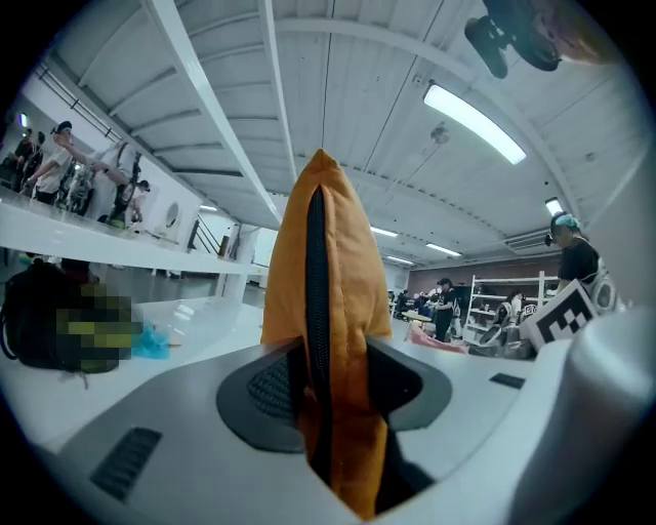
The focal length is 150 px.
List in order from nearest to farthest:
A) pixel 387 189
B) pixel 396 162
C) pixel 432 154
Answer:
pixel 432 154 → pixel 396 162 → pixel 387 189

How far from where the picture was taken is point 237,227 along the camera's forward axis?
4.992 ft

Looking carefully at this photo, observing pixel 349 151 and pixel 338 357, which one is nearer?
pixel 338 357

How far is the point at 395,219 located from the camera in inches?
139.97

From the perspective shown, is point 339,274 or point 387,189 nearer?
point 339,274

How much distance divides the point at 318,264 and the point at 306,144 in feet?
8.51

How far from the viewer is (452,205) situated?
238.9 cm

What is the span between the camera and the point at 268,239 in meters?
4.47

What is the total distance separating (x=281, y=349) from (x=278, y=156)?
4.286 ft

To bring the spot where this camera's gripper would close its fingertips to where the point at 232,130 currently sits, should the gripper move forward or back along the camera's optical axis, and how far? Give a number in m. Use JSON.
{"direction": "forward", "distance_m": 0.261}

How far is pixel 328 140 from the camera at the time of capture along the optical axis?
1.85m

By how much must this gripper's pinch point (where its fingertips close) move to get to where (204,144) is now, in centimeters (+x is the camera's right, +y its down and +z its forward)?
(-49.3, -50.9, 30.1)

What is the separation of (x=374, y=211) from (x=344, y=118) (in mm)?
2265

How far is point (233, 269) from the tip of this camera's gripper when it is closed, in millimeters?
707

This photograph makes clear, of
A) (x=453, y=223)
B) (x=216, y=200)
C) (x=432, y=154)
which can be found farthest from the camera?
(x=453, y=223)

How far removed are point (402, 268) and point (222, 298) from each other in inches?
192.48

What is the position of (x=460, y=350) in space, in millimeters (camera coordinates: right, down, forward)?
(619, 421, 542)

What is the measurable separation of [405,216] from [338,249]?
148.52 inches

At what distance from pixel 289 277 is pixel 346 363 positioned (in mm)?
59

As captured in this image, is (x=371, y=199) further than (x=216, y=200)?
Yes

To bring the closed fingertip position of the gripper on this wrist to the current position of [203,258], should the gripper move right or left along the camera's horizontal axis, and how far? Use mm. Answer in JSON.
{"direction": "left", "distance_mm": 434}

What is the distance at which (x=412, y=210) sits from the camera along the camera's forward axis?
9.697 feet

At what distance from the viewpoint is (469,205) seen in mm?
2176

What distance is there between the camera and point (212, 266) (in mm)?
496

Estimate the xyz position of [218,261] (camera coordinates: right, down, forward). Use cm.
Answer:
(-43.6, 0.2, 53.1)

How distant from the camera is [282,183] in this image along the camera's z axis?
54.28 inches

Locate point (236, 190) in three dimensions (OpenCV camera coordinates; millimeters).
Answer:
(-542, -413, 769)
